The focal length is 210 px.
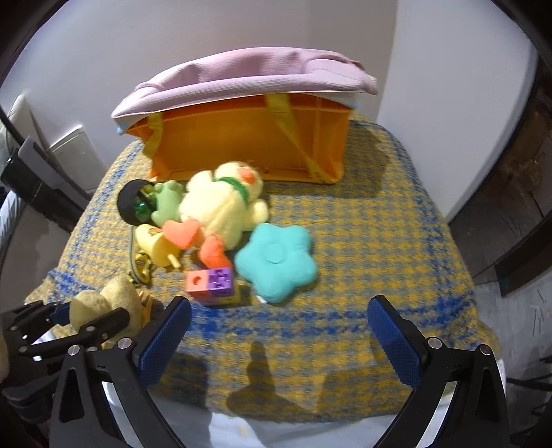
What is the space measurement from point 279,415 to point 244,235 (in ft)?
0.62

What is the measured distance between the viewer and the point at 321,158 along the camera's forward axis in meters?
0.23

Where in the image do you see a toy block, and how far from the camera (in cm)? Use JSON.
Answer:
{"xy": [211, 286], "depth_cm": 16.8}

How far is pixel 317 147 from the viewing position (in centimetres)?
21.4

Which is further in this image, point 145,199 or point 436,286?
point 145,199

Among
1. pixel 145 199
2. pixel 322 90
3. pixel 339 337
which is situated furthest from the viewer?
pixel 145 199

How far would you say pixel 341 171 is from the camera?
0.829 ft

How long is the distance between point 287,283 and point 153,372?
0.464ft

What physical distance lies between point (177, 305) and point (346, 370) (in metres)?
0.15

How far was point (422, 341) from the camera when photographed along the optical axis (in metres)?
0.06

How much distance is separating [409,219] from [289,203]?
153 mm

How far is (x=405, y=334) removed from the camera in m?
0.07

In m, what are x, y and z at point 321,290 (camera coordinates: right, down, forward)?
(0.044, 0.053, 0.199)

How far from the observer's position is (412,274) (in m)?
0.19

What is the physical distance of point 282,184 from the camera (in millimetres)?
268

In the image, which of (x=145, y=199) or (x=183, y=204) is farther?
(x=145, y=199)

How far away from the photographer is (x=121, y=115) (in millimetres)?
173

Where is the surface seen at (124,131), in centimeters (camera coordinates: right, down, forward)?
(-19.5, -13.4, 19.6)
